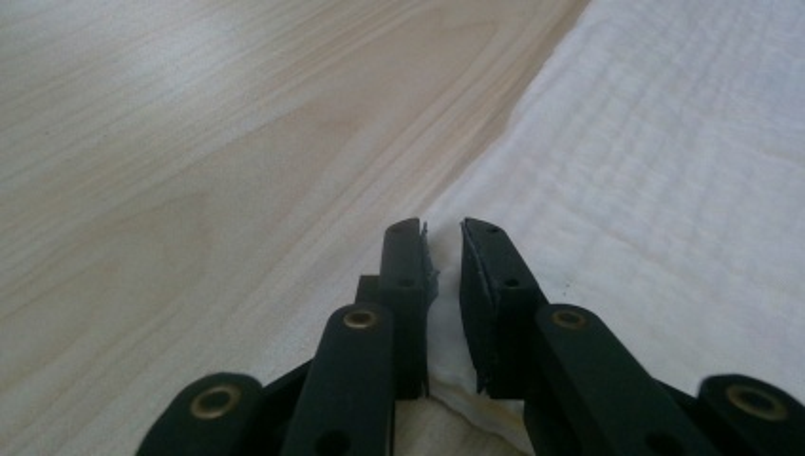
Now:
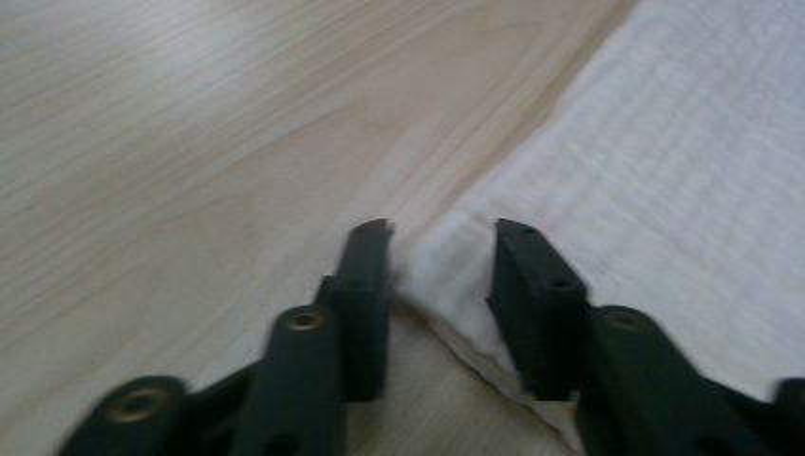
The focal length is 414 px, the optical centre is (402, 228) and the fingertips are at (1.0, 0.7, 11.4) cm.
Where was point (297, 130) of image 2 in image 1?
[253, 131]
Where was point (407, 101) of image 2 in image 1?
[362, 100]
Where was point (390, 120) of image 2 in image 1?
[345, 119]
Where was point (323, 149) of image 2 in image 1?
[278, 148]
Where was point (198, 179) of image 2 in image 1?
[154, 181]
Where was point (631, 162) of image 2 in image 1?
[587, 170]
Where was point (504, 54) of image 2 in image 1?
[460, 52]
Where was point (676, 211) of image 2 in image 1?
[637, 215]
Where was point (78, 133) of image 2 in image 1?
[40, 140]
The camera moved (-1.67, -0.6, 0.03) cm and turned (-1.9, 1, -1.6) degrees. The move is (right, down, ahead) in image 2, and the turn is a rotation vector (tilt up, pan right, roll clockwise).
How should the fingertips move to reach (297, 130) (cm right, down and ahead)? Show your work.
In image 1: (253, 131)
Lens distortion: small
With the camera's turn undone = (253, 131) rotated by (1.9, -1, 1.6) degrees = (246, 111)
Disparity in x = 246 − 297 = -51 px
Pixels from centre = 246 − 402 = -156 px
Depth = (focal length × move right − pixels from centre × move ahead) ÷ disparity = (414 × (-1.67) − (-156) × 0.03) ÷ (-51) = (-691.38 − (-4.68)) ÷ (-51) = -686.7 ÷ (-51) = 13.5 cm
Right of the camera = (x − centre x) × depth ÷ focal length = (297 − 402) × 13.5 ÷ 414 = -3.4 cm
Down from the camera = (y − centre y) × depth ÷ focal length = (130 − 228) × 13.5 ÷ 414 = -3.2 cm
From the fingertips = (right, down, depth) − fingertips = (-3.4, -3.2, 13.5) − (1.0, 0.7, 11.4) = (-4.4, -3.9, 2.1) cm
Between the fingers? no
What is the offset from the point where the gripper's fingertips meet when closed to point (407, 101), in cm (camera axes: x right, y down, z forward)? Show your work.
In image 1: (362, 100)
Lens distortion: small
With the camera's turn undone = (362, 100) rotated by (1.9, -1, 1.6) degrees = (358, 83)
Disparity in x = 358 − 407 = -49 px
Pixels from centre = 358 − 402 = -44 px
Depth = (focal length × move right − pixels from centre × move ahead) ÷ disparity = (414 × (-1.67) − (-44) × 0.03) ÷ (-49) = (-691.38 − (-1.32)) ÷ (-49) = -690.06 ÷ (-49) = 14.1 cm
Right of the camera = (x − centre x) × depth ÷ focal length = (407 − 402) × 14.1 ÷ 414 = 0.2 cm
Down from the camera = (y − centre y) × depth ÷ focal length = (101 − 228) × 14.1 ÷ 414 = -4.3 cm
From the fingertips = (right, down, depth) − fingertips = (0.2, -4.3, 14.1) − (1.0, 0.7, 11.4) = (-0.8, -5.0, 2.7) cm
Between the fingers? no
